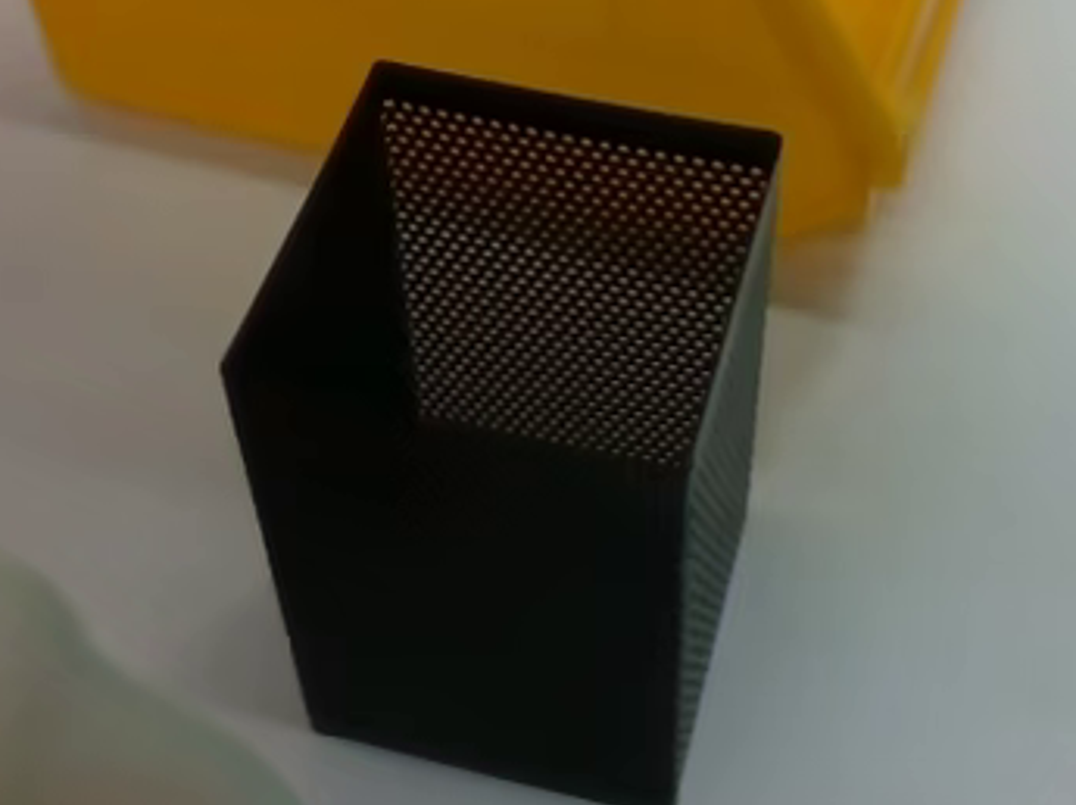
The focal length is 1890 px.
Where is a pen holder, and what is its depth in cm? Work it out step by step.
Location: (488, 372)
Edges: (427, 755), (547, 95)
Size in pixels = sqrt((547 - 427)**2 + (755 - 95)**2) = 671 px
True size ~ 12.3 cm
Depth = focal length * true size / size in pixels = 1890 * 12.3 / 671 = 34.6 cm
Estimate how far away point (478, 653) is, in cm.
31.7
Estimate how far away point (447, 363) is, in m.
0.371
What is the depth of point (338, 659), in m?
0.331
